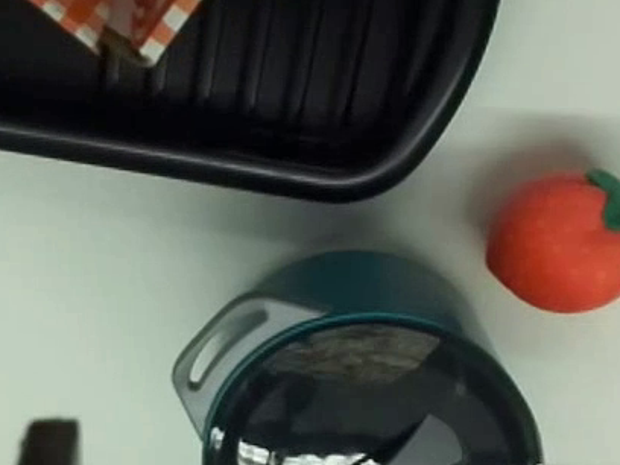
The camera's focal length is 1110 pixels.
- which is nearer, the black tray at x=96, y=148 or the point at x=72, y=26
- The point at x=72, y=26.
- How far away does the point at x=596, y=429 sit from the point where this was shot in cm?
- 47.5 cm.
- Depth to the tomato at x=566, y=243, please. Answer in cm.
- 40.2 cm.
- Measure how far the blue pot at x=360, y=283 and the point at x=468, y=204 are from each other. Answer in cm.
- 6.8 cm.
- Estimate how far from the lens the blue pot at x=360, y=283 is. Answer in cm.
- 39.9 cm.
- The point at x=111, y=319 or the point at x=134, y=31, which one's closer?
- The point at x=134, y=31.
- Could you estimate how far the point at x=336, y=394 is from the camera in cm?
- 37.0 cm.
